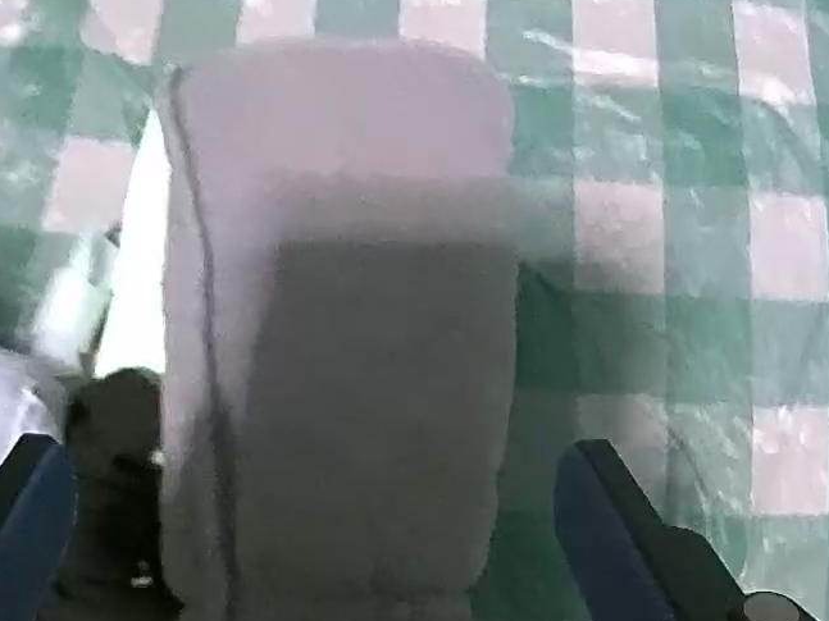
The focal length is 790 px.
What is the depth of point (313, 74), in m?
0.250
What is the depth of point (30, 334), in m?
0.240
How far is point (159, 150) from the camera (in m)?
0.256
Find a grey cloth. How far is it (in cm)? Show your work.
Location: (342, 255)
Endpoints: (163, 396), (510, 391)
Apparent size = √((510 − 163)² + (396 − 391)²) = 347 px
True size ≈ 8.8 cm
Distance from the camera = focal length × true size / apparent size = 790 × 8.8 / 347 = 20.0 cm
